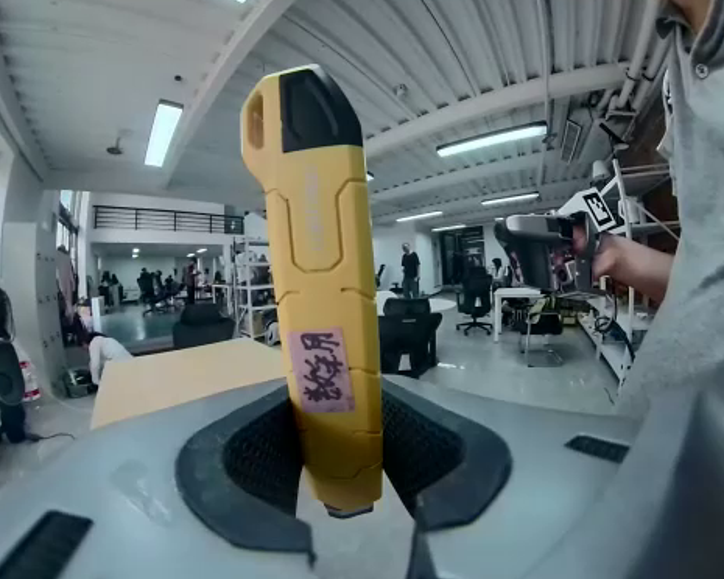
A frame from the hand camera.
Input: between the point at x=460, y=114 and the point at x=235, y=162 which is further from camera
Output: The point at x=235, y=162.
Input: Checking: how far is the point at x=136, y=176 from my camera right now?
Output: 2.37 m.
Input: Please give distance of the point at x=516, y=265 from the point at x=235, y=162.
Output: 3.69 m.
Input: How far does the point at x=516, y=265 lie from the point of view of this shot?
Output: 0.35 m.
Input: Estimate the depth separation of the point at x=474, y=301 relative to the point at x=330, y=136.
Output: 3.78 m.
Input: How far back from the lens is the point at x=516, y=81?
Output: 1.56 m.
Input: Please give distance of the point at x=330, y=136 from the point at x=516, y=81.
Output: 2.85 m.
